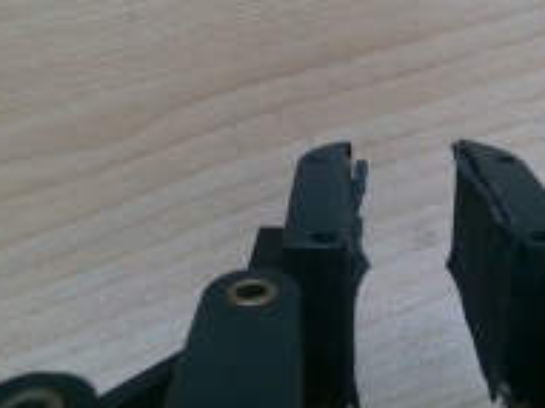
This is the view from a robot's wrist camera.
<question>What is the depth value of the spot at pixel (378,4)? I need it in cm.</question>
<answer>Approximately 18.9 cm.</answer>
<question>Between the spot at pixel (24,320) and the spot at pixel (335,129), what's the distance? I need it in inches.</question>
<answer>That's roughly 3.6 in.</answer>
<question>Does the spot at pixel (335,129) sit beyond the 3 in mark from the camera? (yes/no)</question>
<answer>Yes</answer>
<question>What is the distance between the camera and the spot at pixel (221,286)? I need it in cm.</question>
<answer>7.5 cm, roughly.</answer>
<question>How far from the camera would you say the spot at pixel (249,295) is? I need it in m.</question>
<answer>0.075 m from the camera.</answer>
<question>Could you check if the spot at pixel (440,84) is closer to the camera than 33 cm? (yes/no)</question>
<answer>Yes</answer>
